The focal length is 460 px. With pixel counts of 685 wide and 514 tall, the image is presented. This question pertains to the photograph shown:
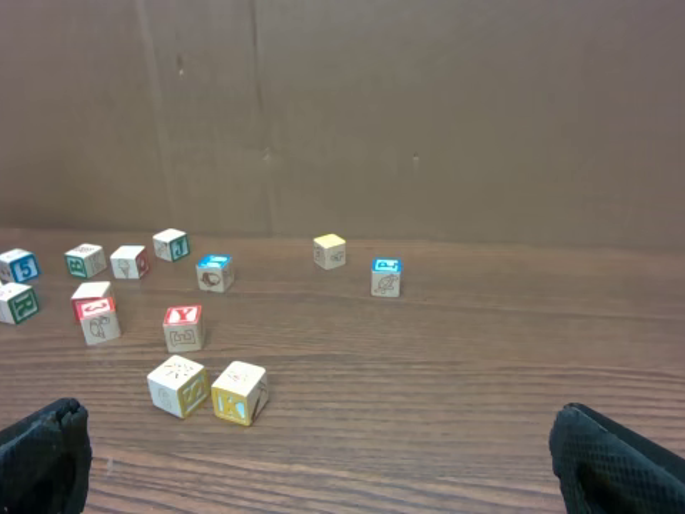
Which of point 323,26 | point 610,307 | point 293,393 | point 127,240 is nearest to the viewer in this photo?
point 293,393

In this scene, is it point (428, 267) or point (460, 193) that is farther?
point (460, 193)

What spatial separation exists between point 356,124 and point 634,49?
31.4 centimetres

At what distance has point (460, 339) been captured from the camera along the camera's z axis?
0.427 m

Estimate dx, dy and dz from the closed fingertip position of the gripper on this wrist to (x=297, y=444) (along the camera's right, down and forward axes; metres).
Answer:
(-0.029, 0.095, 0.223)

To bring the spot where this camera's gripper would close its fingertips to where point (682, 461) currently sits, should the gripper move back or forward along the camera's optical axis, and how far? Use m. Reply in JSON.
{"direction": "back", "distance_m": 0.027}

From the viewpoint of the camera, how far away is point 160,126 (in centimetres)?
60.4

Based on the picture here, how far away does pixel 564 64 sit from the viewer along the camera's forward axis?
519 millimetres

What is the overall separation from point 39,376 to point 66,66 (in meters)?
0.414

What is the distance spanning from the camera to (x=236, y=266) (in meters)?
0.566

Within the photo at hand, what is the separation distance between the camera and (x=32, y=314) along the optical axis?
46.8 cm

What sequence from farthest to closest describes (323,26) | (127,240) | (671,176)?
(127,240) > (671,176) > (323,26)

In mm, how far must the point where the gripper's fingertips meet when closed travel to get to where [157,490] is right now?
248

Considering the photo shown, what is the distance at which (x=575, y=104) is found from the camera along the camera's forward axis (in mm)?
537

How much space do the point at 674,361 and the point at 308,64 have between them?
475 millimetres

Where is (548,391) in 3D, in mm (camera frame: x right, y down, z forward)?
(160, 105, 362)

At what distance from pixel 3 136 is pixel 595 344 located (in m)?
0.788

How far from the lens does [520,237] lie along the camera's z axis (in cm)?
61.7

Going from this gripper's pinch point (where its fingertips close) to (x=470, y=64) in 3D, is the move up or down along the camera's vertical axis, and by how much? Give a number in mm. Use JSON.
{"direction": "up", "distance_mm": 253}

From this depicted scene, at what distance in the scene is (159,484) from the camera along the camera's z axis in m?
0.289

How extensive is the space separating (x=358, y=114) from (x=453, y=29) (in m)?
0.140

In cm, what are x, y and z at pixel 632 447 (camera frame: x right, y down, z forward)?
(4.5, 3.0, 7.3)

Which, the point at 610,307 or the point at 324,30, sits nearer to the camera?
the point at 610,307

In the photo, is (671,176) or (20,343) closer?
(20,343)

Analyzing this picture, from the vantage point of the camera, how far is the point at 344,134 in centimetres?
58.0

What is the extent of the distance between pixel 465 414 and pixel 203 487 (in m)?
0.188

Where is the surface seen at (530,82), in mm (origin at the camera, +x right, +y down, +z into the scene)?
(214, -200, 531)
